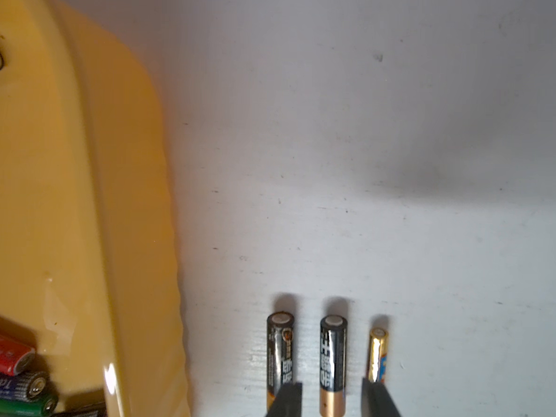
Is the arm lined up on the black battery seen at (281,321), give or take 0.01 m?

No

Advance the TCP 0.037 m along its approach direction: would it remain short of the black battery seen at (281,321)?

Yes

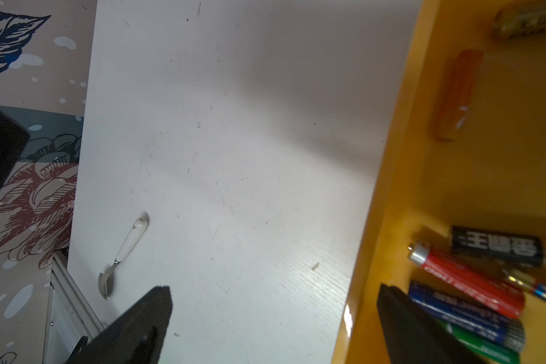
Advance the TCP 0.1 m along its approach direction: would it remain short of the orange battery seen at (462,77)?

No

